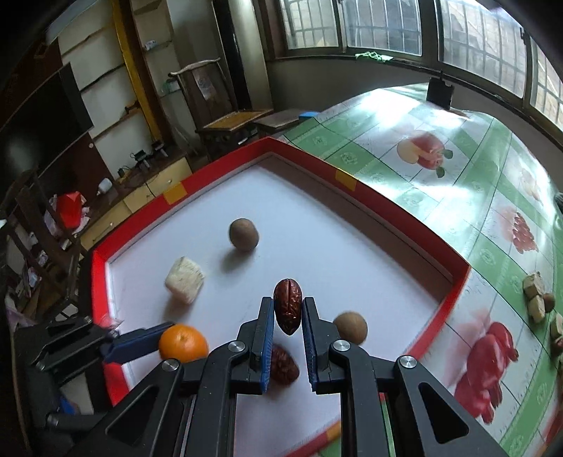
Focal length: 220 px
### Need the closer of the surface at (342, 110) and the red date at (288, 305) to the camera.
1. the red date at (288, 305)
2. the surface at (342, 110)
1. the red date at (288, 305)

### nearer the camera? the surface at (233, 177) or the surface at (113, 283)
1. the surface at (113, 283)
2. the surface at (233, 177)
1. the surface at (113, 283)

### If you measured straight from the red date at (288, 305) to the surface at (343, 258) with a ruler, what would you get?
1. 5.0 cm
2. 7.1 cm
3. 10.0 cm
2. 7.1 cm

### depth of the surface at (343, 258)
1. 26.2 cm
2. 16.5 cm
2. 16.5 cm

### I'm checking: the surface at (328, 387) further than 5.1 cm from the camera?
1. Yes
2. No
1. Yes

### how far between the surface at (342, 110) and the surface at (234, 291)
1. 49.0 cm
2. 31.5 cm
2. 31.5 cm

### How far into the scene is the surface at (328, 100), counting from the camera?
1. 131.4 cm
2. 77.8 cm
1. 131.4 cm

